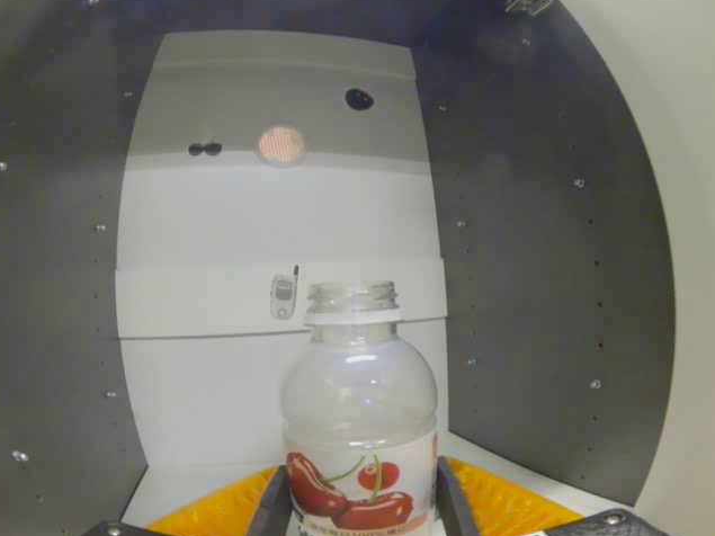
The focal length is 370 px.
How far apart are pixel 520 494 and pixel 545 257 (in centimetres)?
21.9

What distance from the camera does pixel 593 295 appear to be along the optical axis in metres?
0.214

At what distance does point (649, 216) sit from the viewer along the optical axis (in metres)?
0.167

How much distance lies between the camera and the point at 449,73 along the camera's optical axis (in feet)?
1.198

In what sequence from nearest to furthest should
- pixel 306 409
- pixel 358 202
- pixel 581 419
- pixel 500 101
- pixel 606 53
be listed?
pixel 306 409 → pixel 606 53 → pixel 581 419 → pixel 500 101 → pixel 358 202

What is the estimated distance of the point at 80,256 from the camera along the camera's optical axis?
0.219 m

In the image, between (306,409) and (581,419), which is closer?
(306,409)

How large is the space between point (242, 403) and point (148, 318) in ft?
0.457

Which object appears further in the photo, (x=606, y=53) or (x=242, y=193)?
(x=242, y=193)

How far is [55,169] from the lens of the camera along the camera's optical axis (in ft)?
0.551

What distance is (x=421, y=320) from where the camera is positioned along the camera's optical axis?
40.2 centimetres

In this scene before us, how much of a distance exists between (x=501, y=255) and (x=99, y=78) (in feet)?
1.305

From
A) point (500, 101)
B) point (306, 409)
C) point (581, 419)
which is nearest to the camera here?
point (306, 409)

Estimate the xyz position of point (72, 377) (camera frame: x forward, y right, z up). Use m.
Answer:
(0.184, -0.200, -0.086)

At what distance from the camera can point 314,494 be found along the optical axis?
0.102 meters

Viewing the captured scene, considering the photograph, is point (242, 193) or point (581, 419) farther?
point (242, 193)

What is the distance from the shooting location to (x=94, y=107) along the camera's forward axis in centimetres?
20.7

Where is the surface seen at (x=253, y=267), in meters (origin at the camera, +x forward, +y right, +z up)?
(0.357, -0.106, 0.001)

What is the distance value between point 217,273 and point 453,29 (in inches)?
16.74

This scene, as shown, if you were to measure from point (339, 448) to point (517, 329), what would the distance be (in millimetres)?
242

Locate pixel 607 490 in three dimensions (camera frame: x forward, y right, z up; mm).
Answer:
(168, 187, -184)

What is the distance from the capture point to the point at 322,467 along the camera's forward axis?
0.331 feet

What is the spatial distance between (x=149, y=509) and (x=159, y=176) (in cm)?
37.3
